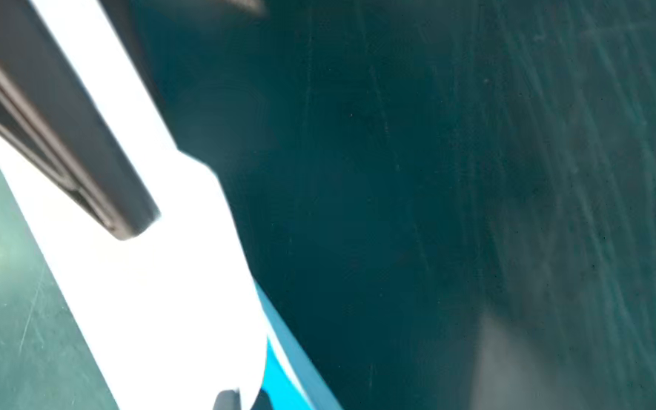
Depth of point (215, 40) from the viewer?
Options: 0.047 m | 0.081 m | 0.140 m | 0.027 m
0.140 m
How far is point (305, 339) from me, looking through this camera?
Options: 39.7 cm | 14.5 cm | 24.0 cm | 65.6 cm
14.5 cm
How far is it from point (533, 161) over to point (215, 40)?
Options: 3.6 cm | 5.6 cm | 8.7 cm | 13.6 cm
8.7 cm
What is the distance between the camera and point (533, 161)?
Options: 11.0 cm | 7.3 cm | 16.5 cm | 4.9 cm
11.0 cm
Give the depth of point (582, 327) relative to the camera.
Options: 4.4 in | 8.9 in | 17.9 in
4.4 in
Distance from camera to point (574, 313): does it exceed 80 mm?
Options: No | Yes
Yes
